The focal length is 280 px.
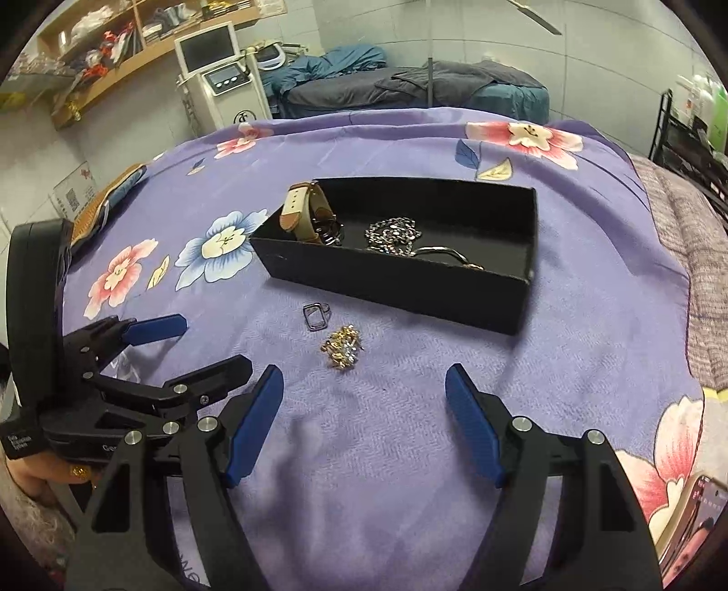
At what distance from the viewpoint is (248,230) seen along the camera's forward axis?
11.70 inches

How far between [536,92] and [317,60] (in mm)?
1431

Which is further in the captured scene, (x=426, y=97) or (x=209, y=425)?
(x=426, y=97)

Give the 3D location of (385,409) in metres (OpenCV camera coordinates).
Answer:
(0.011, 0.057, 0.130)

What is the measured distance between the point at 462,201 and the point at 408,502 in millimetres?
195

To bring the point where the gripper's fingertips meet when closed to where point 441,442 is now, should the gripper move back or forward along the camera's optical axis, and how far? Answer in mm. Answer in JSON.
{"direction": "back", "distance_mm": 19}

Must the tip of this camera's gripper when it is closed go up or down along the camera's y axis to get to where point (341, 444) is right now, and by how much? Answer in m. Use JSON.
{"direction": "down", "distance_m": 0.037}

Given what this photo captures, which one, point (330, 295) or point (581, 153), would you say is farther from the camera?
point (581, 153)

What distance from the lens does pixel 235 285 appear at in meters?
0.233

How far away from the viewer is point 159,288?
0.259 m

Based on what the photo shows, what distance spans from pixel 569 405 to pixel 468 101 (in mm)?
847

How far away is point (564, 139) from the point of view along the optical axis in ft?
0.842

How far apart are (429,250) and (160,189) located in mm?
660

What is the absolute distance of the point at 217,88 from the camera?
999 mm

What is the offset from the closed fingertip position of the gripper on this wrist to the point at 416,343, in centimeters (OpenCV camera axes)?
(2.9, -0.9, 2.4)

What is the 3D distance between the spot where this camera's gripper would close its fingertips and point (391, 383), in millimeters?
20

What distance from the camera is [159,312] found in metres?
0.231

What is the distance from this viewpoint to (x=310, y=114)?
1283mm

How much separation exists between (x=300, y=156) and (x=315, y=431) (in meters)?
0.423

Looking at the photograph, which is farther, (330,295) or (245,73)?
(245,73)

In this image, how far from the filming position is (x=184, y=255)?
296 mm

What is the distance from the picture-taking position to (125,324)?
0.521 ft

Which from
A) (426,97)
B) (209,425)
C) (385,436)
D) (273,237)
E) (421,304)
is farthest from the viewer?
(426,97)

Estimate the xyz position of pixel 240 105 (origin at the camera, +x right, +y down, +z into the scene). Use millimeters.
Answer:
(-656, -1012, 1145)

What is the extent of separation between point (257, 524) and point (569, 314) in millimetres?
203

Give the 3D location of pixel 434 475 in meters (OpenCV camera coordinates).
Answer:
(0.031, 0.078, 0.100)

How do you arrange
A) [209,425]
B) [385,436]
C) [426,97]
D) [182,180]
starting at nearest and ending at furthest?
[209,425] → [385,436] → [182,180] → [426,97]
